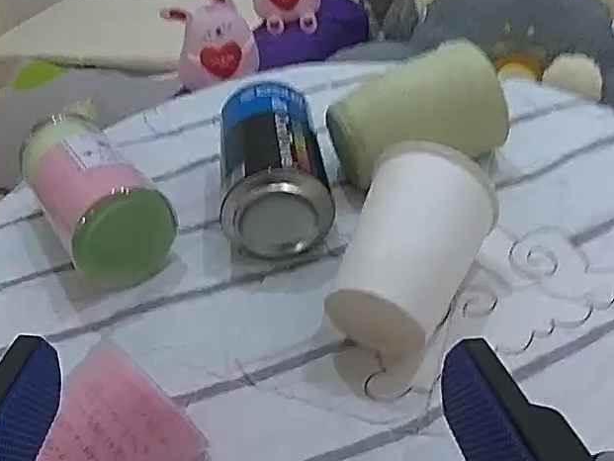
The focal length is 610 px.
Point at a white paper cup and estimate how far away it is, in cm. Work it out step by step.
Location: (432, 205)
Endpoints: (376, 349), (453, 150)
Size in pixels = √((453 - 376)² + (349 - 150)²) = 213 px
Actual size ≈ 10.6 cm
Depth = focal length × actual size / size in pixels = 610 × 10.6 / 213 = 30.4 cm
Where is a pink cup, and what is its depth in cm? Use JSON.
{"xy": [119, 433], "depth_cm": 22.1}
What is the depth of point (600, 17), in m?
0.794
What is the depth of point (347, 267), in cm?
28.2
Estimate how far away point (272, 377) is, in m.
0.294
